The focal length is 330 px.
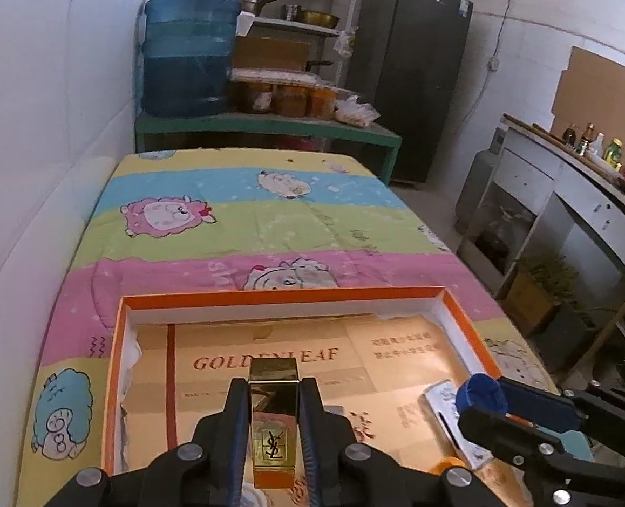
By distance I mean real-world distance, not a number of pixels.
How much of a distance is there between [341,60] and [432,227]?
1143 mm

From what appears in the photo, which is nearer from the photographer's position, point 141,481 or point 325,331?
point 141,481

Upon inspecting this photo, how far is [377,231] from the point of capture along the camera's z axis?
45.9cm

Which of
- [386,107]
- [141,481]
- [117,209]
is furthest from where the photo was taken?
[386,107]

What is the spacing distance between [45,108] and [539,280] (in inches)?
59.31

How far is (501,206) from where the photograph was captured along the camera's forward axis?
138.7cm

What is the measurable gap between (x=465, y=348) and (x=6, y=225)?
40.4 centimetres

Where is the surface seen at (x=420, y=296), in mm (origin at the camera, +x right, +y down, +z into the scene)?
(107, 40, 314)

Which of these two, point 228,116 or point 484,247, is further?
point 484,247

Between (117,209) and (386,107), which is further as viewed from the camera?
(386,107)

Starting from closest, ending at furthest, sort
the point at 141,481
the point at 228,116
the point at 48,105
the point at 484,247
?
the point at 141,481 < the point at 48,105 < the point at 228,116 < the point at 484,247

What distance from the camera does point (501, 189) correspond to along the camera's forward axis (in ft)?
4.335

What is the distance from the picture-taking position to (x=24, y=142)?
188mm

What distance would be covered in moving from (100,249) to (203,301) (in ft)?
0.551

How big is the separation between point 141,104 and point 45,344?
0.802 metres

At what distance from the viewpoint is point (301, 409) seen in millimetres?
100

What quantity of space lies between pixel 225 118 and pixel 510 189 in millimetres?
1178

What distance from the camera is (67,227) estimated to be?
0.975 feet

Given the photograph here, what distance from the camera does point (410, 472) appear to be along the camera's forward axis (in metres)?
0.068

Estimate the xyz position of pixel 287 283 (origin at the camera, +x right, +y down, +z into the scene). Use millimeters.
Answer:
(-23, 29, 315)

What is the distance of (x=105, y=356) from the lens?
208mm

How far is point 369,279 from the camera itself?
0.357 metres

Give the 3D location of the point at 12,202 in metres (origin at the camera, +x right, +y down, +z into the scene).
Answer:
(-0.227, -0.052, 0.176)
